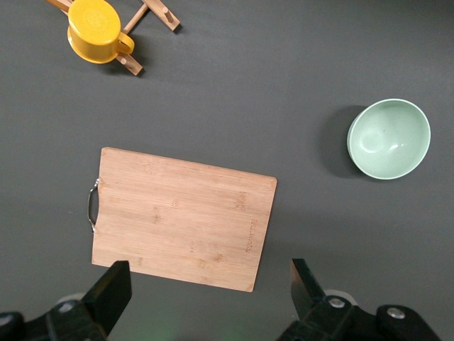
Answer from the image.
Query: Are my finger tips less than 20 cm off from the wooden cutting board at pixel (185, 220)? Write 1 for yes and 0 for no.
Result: 0
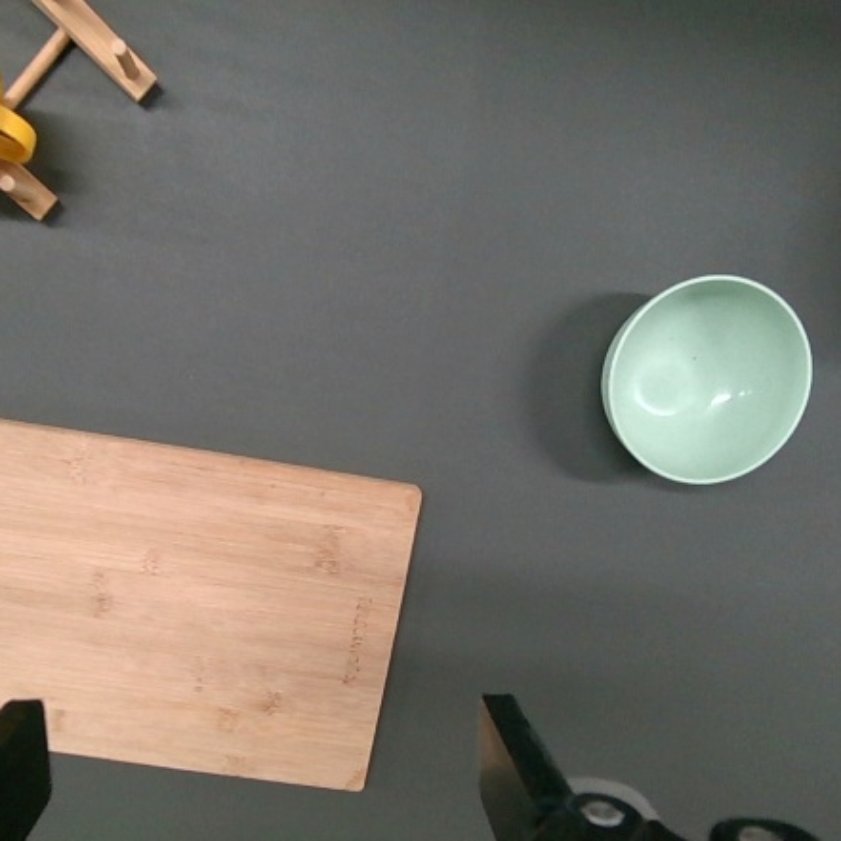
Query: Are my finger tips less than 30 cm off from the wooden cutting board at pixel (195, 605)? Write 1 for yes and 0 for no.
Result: 0
